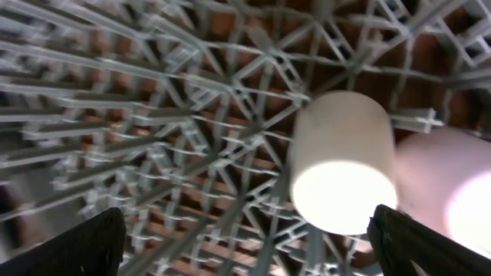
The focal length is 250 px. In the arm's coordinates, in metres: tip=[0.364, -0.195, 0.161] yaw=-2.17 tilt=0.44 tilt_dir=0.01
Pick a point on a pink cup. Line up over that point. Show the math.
Pink cup: at (453, 184)
Where the gripper would land: (285, 161)
Error right in the picture: about 0.103 m
Error up in the picture: about 0.005 m (measured in the arm's xy plane; from this camera angle, the point appears below the landing spot)
Picture right, in the arm's axes = (cos(yaw), sin(yaw)) = (cos(-2.17), sin(-2.17)) = (-0.564, -0.826)
Picture up, in the arm's axes = (-sin(yaw), cos(yaw)) = (0.826, -0.564)
Move = error right * picture right + error up * picture up = 0.103 * (-0.564, -0.826) + 0.005 * (0.826, -0.564) = (-0.054, -0.088) m
Goal = tip + move = (0.364, -0.195) + (-0.054, -0.088) = (0.310, -0.283) m
Length of the move = sqrt((-0.054)^2 + (-0.088)^2) = 0.103 m
Lined up already (within 0.02 m)? 0.103 >= 0.02, so no
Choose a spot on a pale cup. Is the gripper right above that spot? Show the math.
Pale cup: at (343, 160)
Where the gripper would land: (285, 161)
Error right in the picture: about 0.042 m
Error up in the picture: about 0.018 m
Picture right, in the arm's axes = (cos(yaw), sin(yaw)) = (cos(-2.17), sin(-2.17)) = (-0.564, -0.826)
Picture up, in the arm's axes = (-sin(yaw), cos(yaw)) = (0.826, -0.564)
Move = error right * picture right + error up * picture up = 0.042 * (-0.564, -0.826) + 0.018 * (0.826, -0.564) = (-0.009, -0.045) m
Goal = tip + move = (0.364, -0.195) + (-0.009, -0.045) = (0.355, -0.240) m
Length of the move = sqrt((-0.009)^2 + (-0.045)^2) = 0.046 m
Lined up (within 0.02 m)? 0.046 >= 0.02, so no
